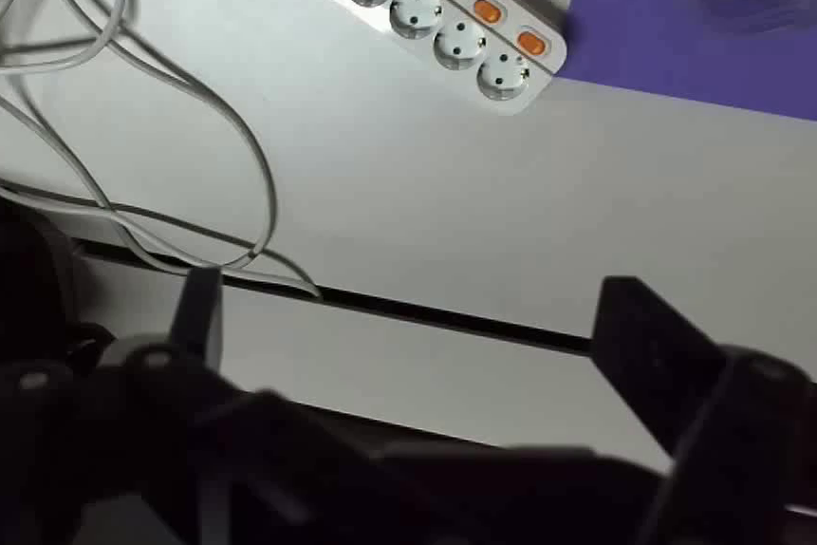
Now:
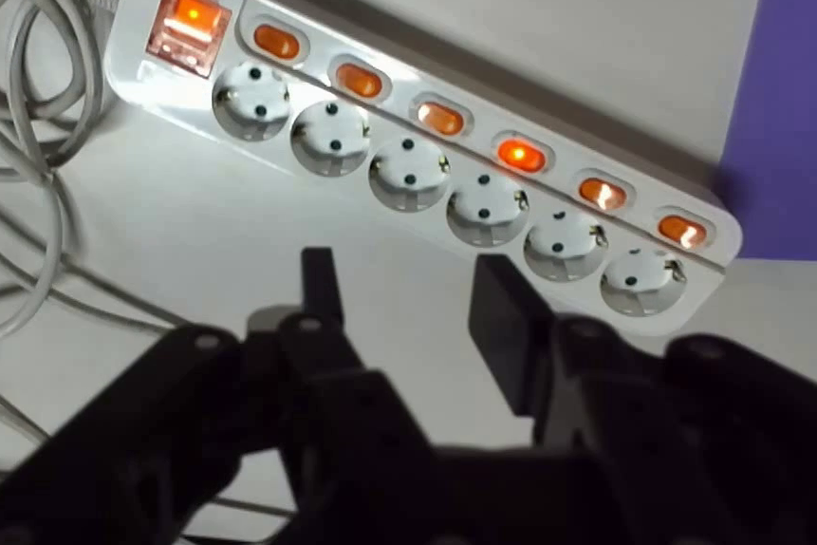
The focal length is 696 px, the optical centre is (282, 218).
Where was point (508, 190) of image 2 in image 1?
[431, 5]
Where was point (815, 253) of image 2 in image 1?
[616, 82]
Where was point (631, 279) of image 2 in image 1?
[499, 80]
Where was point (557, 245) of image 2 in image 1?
[456, 49]
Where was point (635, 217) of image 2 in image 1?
[505, 31]
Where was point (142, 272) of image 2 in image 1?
[175, 40]
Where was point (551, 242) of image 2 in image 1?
[453, 46]
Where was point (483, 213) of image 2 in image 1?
[413, 19]
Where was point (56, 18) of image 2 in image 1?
out of view
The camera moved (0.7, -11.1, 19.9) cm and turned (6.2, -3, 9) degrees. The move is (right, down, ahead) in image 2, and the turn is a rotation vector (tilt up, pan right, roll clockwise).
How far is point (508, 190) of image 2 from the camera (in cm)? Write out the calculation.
Match in image 1: (431, 5)
Lens distortion: small
Corrected for the turn = (431, 5) rotated by (-6.2, 3, -9) degrees = (436, 60)
Shift in y = 60 - 190 = -130 px
Pixels from centre = 60 - 218 = -158 px
Depth = (focal length * move down - pixels from centre * move ahead) / shift = (696 * (-11.1) - (-158) * 19.9) / (-130) = (-7725.6 - (-3144.2)) / (-130) = -4581.4 / (-130) = 35.2 cm
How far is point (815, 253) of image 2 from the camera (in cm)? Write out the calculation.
Match in image 1: (616, 82)
Lens distortion: small
Corrected for the turn = (616, 82) rotated by (-6.2, 3, -9) degrees = (635, 103)
Shift in x = 635 - 815 = -180 px
Pixels from centre = 635 - 282 = 353 px
Depth = (focal length * move right - pixels from centre * move ahead) / shift = (696 * 0.7 - 353 * 19.9) / (-180) = (487.2 - 7024.7) / (-180) = -6537.5 / (-180) = 36.3 cm
